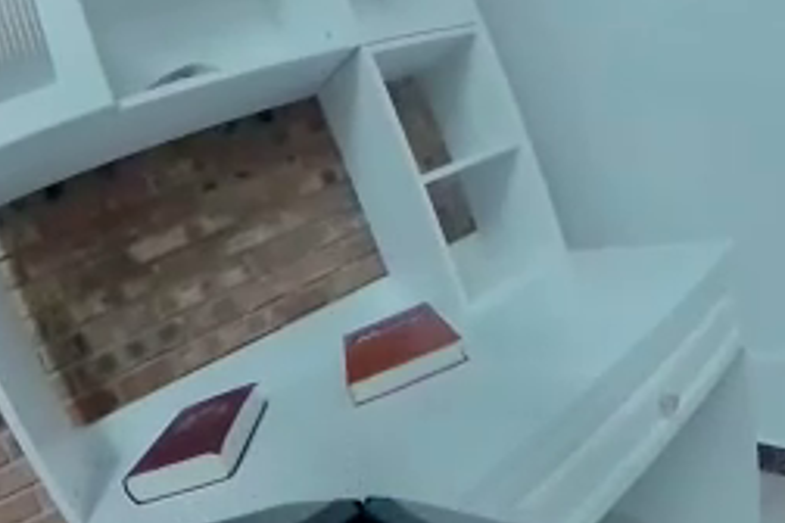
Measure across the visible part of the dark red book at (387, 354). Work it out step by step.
True size ≈ 16.3 cm
Edge pixels: (348, 370), (452, 329)
Apparent size = √((452 - 348)² + (370 - 329)²) = 112 px
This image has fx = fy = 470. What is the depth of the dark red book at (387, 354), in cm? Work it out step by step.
Depth = focal length × true size / apparent size = 470 × 16.3 / 112 = 68.4 cm
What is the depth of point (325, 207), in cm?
103.8
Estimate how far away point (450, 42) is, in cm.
86.4
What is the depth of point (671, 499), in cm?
89.7
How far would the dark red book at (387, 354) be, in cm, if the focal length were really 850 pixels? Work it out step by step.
Depth = focal length × true size / apparent size = 850 × 16.3 / 112 = 123.7 cm
